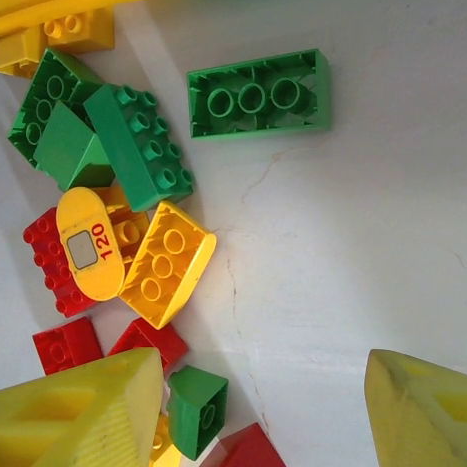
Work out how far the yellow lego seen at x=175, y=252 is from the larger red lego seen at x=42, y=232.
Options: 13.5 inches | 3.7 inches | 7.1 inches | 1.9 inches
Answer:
3.7 inches
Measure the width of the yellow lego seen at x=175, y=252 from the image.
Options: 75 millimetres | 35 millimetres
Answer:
35 millimetres
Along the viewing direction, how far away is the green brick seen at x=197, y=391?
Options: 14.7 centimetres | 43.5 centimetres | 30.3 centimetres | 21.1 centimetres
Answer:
21.1 centimetres
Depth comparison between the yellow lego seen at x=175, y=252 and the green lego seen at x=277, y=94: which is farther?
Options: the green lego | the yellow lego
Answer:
the yellow lego
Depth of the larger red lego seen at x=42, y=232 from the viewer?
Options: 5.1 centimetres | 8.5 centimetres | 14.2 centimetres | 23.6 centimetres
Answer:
23.6 centimetres
